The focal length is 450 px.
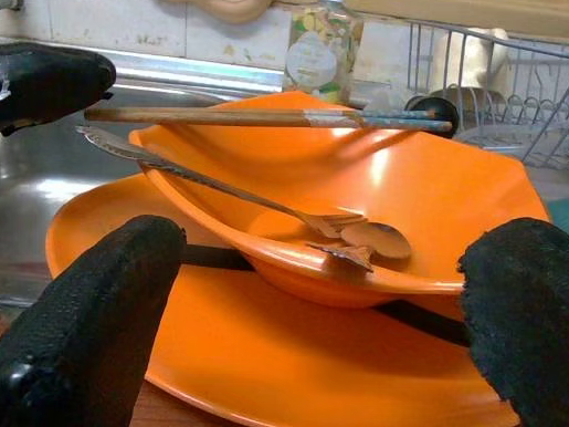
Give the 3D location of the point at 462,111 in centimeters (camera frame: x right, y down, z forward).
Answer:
(19.6, -11.3, 48.2)

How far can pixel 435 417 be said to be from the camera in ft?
0.489

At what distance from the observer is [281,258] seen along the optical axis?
14.4 cm

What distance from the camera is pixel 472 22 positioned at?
0.588 metres

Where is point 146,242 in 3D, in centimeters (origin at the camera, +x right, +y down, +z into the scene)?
(-2.7, 0.6, 8.8)

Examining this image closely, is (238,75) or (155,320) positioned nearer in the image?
(155,320)

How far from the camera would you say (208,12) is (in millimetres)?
589

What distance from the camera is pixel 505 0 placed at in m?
0.586

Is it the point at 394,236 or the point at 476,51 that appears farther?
the point at 476,51

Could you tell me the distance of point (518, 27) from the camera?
0.588 metres

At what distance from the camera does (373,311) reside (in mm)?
201

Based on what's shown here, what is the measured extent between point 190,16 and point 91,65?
0.459 metres

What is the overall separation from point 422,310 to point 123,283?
0.521 ft

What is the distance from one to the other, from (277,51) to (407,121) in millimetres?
385

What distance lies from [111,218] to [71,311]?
6.99 inches

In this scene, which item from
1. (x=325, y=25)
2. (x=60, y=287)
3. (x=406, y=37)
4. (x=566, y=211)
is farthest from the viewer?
(x=406, y=37)

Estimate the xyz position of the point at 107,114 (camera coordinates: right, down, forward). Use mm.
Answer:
(-79, -44, 197)

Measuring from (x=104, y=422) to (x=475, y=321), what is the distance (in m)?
0.071

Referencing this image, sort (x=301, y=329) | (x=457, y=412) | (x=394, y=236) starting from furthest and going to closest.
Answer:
(x=394, y=236), (x=301, y=329), (x=457, y=412)

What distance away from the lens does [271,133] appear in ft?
0.898

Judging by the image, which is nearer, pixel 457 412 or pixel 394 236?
pixel 457 412

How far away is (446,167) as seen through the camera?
262 millimetres
